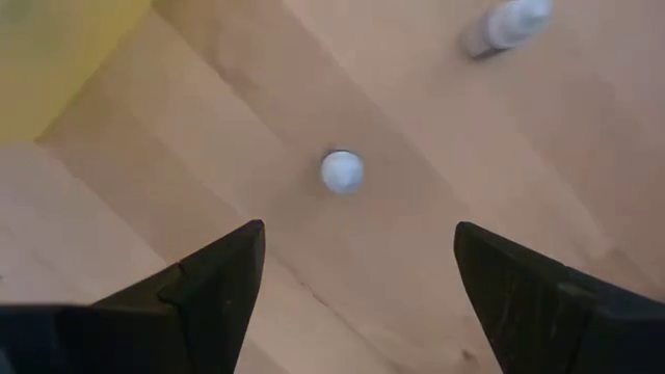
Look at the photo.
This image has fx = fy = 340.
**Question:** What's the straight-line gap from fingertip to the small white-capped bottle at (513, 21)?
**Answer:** 0.108 m.

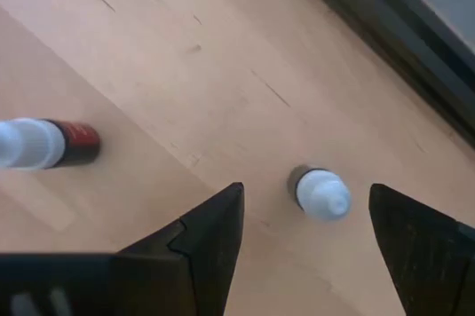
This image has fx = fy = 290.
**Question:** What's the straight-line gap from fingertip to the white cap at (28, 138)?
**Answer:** 0.096 m.

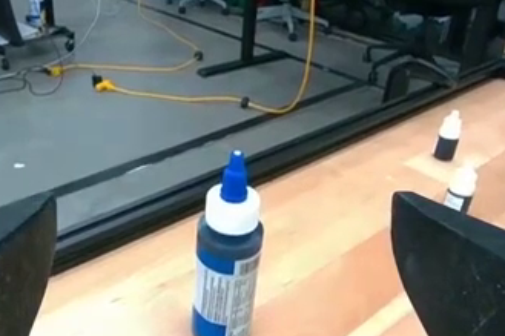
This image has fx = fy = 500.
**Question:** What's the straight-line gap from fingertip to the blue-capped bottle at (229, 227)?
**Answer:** 0.138 m.

